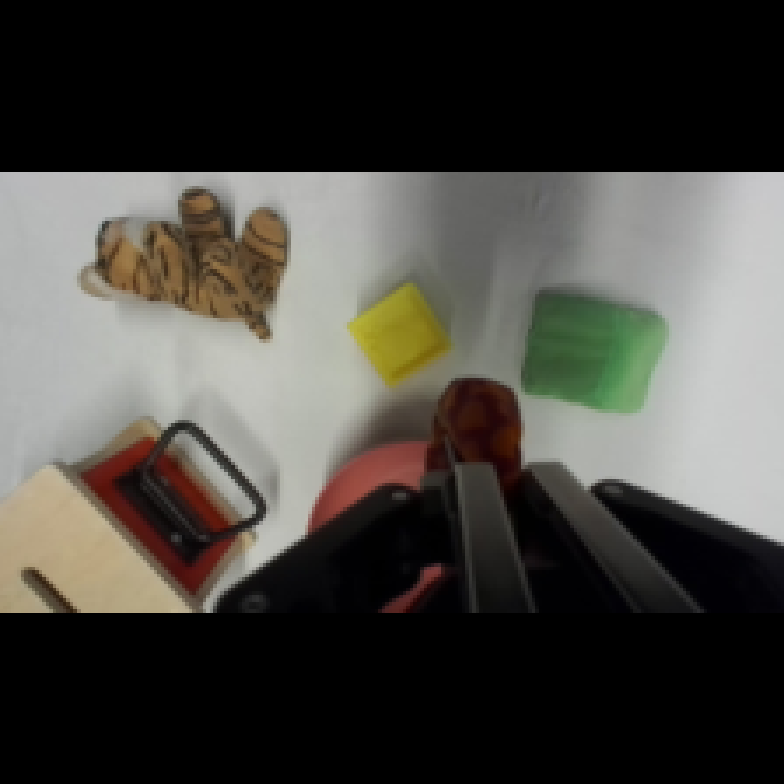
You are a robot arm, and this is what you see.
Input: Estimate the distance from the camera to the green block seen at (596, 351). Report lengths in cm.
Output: The green block seen at (596, 351) appears at a camera distance of 30.0 centimeters.
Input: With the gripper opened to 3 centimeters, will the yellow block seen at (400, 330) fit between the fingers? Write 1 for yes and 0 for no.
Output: 0
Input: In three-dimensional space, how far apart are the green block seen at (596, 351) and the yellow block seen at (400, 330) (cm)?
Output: A string stretched from the green block seen at (596, 351) to the yellow block seen at (400, 330) would measure 14.0 centimeters.
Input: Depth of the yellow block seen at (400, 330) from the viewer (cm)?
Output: By my estimate, the yellow block seen at (400, 330) is 29.9 centimeters from the camera.
